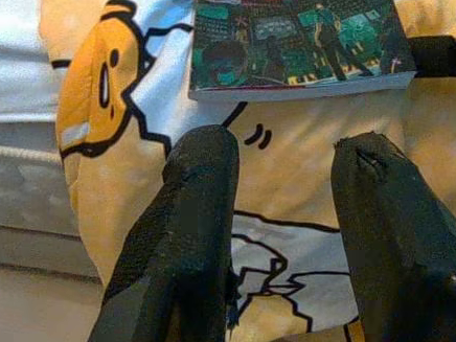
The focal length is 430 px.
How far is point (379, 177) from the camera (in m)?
0.08
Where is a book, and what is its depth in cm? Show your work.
Position in the image: (283, 35)
Edges: (194, 6), (391, 1)
Apparent size = sqrt((391 - 194)^2 + (6 - 1)^2) = 197 px
Real size: about 13.7 cm
Depth = focal length * real size / apparent size = 430 * 13.7 / 197 = 29.9 cm
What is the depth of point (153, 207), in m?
0.08
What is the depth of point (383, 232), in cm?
7.0
